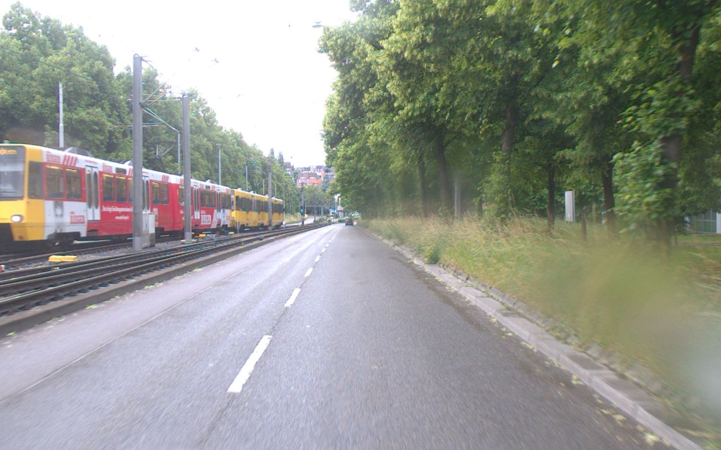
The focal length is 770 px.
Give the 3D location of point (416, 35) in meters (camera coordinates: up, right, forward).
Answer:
(4.10, 1.27, 17.45)

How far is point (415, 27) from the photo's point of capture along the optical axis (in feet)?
58.5

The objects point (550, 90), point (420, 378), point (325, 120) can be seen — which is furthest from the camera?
point (325, 120)

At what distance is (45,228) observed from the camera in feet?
85.6

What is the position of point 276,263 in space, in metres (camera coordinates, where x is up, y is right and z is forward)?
(-1.08, -2.48, 22.91)

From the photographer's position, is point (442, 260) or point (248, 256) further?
point (248, 256)

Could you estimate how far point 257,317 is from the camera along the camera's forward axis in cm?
1124

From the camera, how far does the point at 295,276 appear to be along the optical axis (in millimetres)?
18417

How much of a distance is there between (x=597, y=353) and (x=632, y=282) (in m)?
1.15

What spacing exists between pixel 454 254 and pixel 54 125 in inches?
2031

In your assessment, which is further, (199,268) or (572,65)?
(199,268)

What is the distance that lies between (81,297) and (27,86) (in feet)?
198

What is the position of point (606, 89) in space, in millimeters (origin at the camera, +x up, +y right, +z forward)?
(2970, 5631, 17669)

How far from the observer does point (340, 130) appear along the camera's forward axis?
126ft

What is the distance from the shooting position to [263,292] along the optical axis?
48.1ft

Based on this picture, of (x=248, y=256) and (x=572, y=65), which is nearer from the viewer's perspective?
(x=572, y=65)

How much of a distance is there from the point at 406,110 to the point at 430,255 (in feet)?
19.1

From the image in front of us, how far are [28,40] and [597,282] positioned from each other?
69.1m

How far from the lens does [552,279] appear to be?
31.9ft

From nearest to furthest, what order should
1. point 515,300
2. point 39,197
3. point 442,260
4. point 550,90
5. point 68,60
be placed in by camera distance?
point 515,300
point 550,90
point 442,260
point 39,197
point 68,60

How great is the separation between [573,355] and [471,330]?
253 cm

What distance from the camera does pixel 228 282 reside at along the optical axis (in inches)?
658

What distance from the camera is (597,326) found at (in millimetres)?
8130
